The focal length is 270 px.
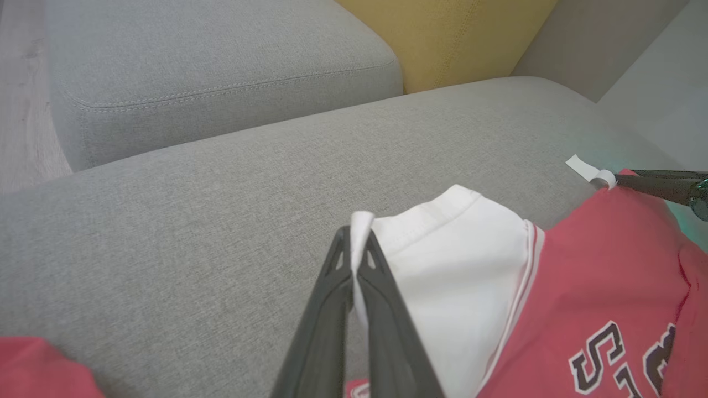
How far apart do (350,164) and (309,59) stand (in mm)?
270

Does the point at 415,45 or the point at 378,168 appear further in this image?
the point at 415,45

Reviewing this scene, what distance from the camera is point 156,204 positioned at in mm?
193

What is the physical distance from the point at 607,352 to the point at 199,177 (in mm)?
333

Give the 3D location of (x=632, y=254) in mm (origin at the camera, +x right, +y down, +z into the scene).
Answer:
(244, 39, 226)

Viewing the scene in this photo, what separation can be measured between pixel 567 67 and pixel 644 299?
626 mm

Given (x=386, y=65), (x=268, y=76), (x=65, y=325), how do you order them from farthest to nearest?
(x=386, y=65), (x=268, y=76), (x=65, y=325)

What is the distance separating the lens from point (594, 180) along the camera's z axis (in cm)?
30.0

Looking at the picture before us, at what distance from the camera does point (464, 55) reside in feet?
1.71

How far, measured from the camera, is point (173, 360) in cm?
13.4

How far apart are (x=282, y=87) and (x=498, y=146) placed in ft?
1.01

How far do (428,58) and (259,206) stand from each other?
0.51m

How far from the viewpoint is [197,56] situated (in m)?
0.35

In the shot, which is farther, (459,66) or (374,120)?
(459,66)

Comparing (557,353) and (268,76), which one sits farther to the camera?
(268,76)

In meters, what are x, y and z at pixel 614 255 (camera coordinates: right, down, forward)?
(0.222, 0.038, 0.221)

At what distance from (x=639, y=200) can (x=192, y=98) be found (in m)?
0.54

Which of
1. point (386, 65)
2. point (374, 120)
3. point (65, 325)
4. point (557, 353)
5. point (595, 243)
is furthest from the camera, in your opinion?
point (386, 65)

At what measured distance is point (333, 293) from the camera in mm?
74

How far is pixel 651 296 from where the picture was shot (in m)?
0.21

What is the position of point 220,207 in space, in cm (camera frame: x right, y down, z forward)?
(-9.8, -0.3, 19.8)

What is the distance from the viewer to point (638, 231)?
24.8 cm

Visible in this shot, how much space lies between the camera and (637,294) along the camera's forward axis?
0.21 meters
